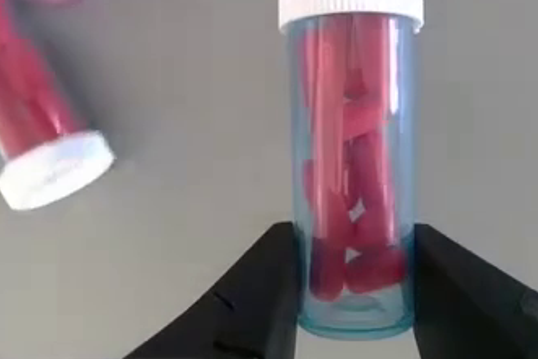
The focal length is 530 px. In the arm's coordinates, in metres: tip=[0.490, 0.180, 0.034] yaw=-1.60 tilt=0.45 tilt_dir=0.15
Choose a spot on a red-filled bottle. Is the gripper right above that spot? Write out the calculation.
Red-filled bottle: pixel (350, 151)
Where the gripper would land: (365, 252)
Error right in the image ≈ -0.003 m
Error up in the image ≈ 0.019 m
Image right, in the arm's axes = (cos(yaw), sin(yaw)) = (cos(-1.60), sin(-1.60)) = (-0.029, -1.000)
Image up, in the arm's axes = (-sin(yaw), cos(yaw)) = (1.000, -0.029)
Move = error right × image right + error up × image up = -0.003 × (-0.029, -1.000) + 0.019 × (1.000, -0.029) = (0.019, 0.002) m
Target = tip + move = (0.490, 0.180) + (0.019, 0.002) = (0.509, 0.182) m
Length of the move = √(0.019² + 0.002²) = 0.019 m
Lined up (within 0.02 m)? 0.019 < 0.02, so yes
